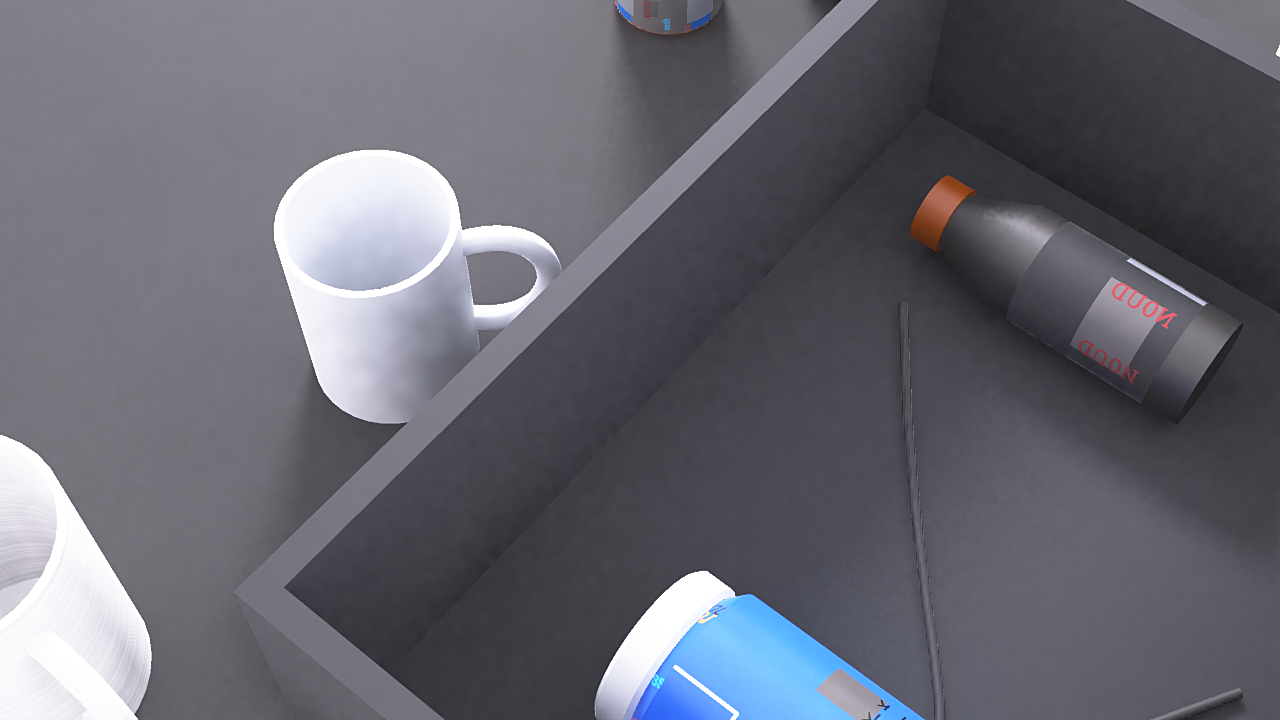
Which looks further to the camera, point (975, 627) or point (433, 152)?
point (433, 152)

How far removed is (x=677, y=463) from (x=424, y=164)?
15.4 cm

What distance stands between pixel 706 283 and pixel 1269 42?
0.324m

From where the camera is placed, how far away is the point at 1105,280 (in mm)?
675

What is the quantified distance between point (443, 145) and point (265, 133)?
82 millimetres

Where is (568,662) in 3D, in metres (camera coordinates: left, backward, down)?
(0.027, -0.641, 0.113)

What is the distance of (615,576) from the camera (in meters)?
0.659

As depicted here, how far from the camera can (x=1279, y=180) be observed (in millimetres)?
671

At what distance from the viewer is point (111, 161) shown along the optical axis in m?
0.777

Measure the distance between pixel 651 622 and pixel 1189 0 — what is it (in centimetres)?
44.7

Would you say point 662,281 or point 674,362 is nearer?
point 662,281

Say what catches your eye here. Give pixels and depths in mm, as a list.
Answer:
- bottle (1080, 296): 676 mm

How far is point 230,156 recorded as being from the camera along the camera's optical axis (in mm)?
778

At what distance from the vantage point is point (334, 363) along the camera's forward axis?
26.47 inches

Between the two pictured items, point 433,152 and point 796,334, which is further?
point 433,152

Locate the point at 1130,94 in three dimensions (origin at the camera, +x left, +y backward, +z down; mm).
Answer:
(-198, -693, -107)

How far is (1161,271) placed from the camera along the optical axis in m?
0.735

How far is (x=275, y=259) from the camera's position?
0.747 meters
